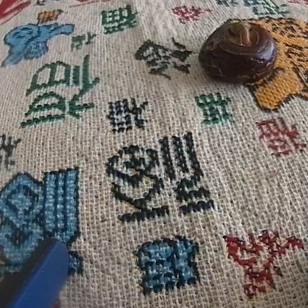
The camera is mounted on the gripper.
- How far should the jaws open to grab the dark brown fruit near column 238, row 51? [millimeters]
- Approximately 40 millimeters.
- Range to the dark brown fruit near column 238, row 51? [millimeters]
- Approximately 153 millimeters.
